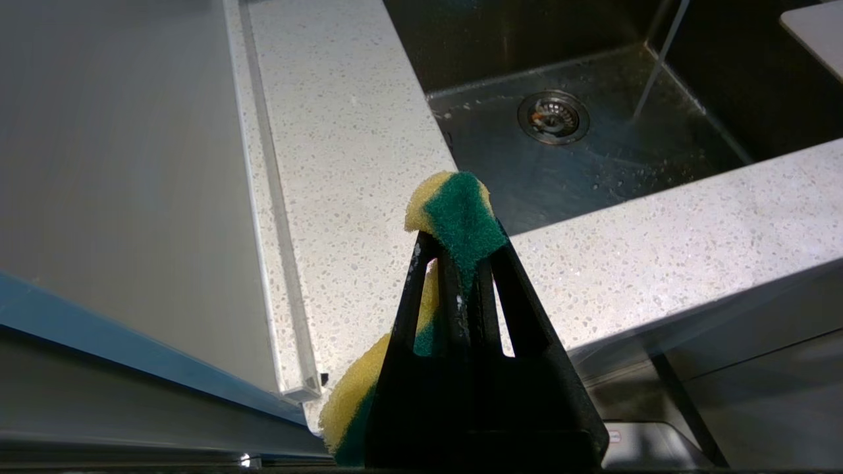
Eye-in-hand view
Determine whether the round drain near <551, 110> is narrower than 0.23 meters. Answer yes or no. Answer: yes
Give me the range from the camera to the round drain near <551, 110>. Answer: I'd say 27.1 inches.
